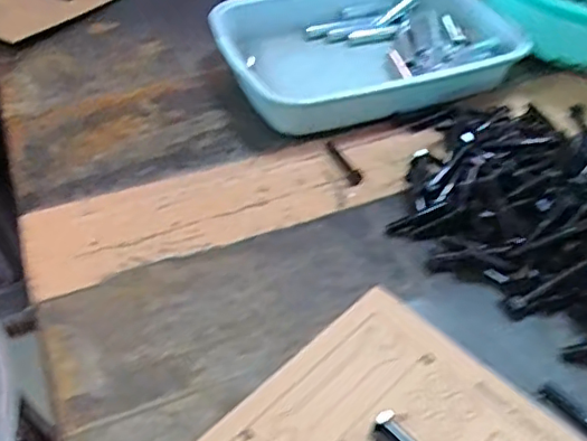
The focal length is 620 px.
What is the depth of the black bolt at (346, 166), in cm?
61.2
